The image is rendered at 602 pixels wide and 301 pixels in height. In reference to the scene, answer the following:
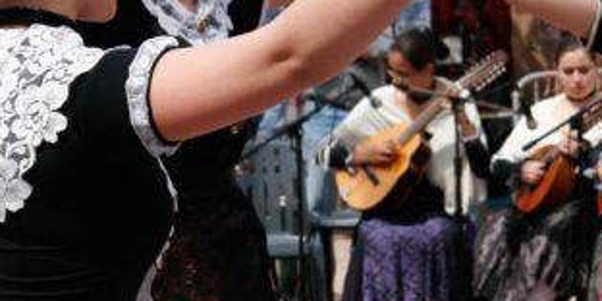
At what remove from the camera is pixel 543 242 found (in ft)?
28.4

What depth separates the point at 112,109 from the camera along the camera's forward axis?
7.77ft

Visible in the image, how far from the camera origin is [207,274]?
3.86m

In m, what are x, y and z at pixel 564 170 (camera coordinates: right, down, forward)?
(1.14, 0.09, 8.63)

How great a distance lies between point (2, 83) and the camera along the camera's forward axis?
97.5 inches

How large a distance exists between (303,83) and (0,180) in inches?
16.7

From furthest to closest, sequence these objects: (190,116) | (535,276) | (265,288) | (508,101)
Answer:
(508,101) > (535,276) > (265,288) > (190,116)

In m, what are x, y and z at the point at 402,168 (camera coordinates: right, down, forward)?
(0.45, 0.08, 8.86)

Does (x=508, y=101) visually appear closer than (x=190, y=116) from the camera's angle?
No

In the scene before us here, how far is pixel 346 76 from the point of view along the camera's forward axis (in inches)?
462

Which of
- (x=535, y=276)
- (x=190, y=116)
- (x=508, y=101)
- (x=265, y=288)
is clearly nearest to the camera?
(x=190, y=116)

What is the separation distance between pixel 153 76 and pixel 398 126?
6741 mm

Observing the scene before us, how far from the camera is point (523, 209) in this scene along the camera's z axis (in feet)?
28.5

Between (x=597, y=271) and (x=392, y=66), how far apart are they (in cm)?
148

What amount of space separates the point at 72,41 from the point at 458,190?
6.51 meters

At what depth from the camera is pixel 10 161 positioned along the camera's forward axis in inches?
96.4

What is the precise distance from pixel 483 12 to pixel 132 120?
12749 millimetres

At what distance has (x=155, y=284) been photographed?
152 inches

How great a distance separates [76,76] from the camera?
7.98 ft

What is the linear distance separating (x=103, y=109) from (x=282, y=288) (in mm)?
7103

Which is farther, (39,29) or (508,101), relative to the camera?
(508,101)

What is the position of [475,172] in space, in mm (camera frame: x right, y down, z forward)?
(795, 101, 9062)

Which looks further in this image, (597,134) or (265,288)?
(597,134)
